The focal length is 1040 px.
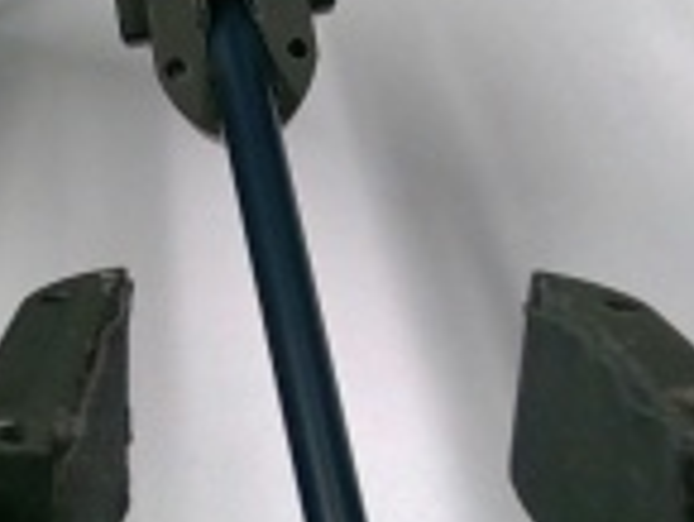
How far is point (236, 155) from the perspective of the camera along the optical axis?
15.3cm

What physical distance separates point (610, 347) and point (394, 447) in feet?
0.532

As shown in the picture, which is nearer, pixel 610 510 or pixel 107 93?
pixel 610 510

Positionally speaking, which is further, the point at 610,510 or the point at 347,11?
the point at 347,11

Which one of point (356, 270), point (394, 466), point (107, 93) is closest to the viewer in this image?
point (394, 466)

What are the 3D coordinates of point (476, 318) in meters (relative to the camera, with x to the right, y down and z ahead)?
(0.032, 0.015, 0.269)

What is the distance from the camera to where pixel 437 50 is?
353mm

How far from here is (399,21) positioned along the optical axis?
368 millimetres

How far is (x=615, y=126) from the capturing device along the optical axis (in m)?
0.314

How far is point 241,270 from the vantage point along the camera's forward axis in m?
0.292

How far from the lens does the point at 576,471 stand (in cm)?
8.9

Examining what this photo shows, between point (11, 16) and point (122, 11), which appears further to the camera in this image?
point (11, 16)

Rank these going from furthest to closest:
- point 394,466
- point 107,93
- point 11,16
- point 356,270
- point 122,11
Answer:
point 11,16 → point 107,93 → point 356,270 → point 394,466 → point 122,11

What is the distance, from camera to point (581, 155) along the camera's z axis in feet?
1.008

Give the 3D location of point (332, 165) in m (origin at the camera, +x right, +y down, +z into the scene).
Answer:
(-0.005, -0.029, 0.319)

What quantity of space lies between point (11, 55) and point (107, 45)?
0.131 ft

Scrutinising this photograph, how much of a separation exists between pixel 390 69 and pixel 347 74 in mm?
14

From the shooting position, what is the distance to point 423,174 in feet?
1.017

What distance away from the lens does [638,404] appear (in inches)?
3.11

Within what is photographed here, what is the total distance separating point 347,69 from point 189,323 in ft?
0.382

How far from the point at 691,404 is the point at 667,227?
21.5 centimetres

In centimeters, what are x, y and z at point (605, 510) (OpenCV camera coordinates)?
(2.0, 2.0, 8.5)

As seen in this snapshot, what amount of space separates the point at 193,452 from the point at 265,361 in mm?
31
